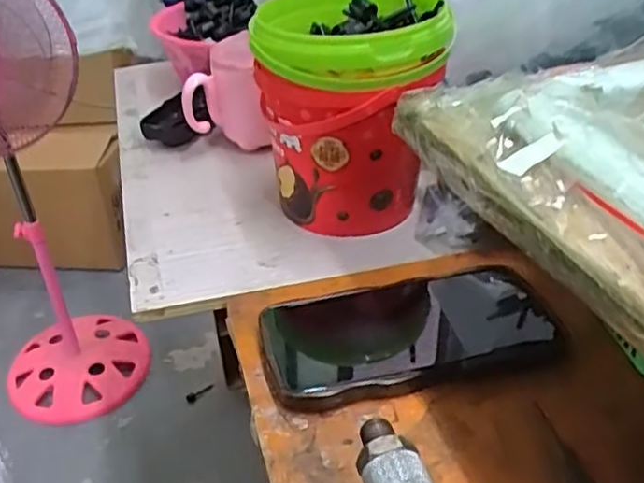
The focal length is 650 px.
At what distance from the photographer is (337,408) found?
356mm

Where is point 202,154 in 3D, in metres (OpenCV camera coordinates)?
(-0.116, -0.083, 0.609)

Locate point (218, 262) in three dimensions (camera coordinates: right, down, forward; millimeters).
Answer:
(-77, 15, 467)

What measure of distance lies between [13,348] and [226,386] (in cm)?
55.1

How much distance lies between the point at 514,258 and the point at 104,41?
1.51m

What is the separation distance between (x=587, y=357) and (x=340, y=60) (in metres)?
0.22

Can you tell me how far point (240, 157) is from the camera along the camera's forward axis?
600mm

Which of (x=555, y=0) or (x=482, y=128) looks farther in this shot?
(x=555, y=0)

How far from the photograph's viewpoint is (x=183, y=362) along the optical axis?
4.483 feet

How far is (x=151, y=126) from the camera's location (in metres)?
0.60

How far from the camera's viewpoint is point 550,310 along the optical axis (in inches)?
16.69

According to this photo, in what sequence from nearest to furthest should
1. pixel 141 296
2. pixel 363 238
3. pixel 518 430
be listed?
pixel 518 430
pixel 141 296
pixel 363 238

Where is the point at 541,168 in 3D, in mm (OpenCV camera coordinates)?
(87, -30, 280)

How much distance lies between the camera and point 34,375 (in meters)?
1.31

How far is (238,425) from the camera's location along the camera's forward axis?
48.13 inches

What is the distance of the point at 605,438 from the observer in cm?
34.6

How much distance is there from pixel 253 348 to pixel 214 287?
71 mm

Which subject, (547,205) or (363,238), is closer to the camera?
(547,205)

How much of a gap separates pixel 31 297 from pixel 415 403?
146.4cm

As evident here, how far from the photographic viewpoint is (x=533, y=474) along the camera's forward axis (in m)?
0.33

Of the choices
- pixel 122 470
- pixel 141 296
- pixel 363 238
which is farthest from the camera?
pixel 122 470

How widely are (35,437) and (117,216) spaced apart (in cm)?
55.9

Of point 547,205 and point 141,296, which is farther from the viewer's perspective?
point 141,296
